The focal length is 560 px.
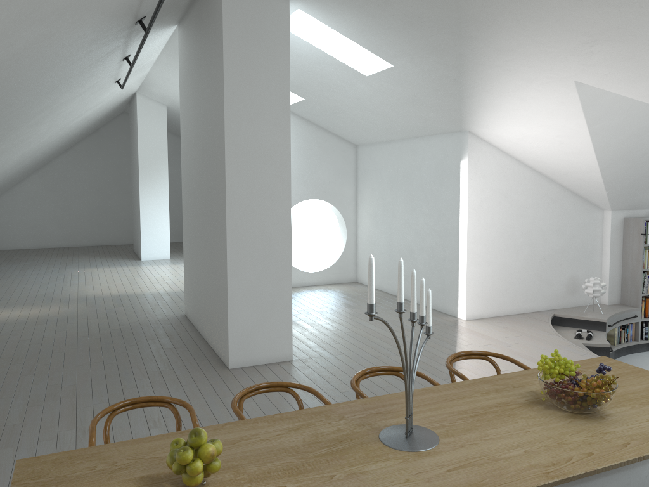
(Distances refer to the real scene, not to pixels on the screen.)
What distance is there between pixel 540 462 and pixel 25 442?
372 centimetres

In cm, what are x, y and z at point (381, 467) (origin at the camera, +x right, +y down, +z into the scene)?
(22, 95, 223)

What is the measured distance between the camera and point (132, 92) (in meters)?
13.2

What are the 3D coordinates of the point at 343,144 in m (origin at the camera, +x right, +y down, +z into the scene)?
(0.35, -1.55, 10.56)

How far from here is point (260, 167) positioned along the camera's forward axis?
581 centimetres

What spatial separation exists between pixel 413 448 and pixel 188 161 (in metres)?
5.90

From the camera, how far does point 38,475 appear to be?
7.12 ft

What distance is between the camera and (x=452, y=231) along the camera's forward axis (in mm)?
8037

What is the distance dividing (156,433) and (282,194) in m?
2.65

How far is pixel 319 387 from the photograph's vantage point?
5.30m

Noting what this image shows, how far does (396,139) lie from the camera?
9275mm

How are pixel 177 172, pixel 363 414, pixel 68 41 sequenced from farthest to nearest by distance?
pixel 177 172, pixel 68 41, pixel 363 414

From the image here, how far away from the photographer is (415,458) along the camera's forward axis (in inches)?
90.4

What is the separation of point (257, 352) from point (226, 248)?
45.8 inches

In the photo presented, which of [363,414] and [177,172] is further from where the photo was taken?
[177,172]

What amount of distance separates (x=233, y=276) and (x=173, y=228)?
43.0 ft

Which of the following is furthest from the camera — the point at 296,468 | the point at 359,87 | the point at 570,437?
the point at 359,87

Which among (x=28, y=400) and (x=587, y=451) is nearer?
(x=587, y=451)

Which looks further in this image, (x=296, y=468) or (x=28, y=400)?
(x=28, y=400)

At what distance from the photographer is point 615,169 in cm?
729

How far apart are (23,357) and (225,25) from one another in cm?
424

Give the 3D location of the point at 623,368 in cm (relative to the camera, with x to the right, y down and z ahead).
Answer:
(180, 85, 338)

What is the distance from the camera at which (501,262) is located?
26.3 ft
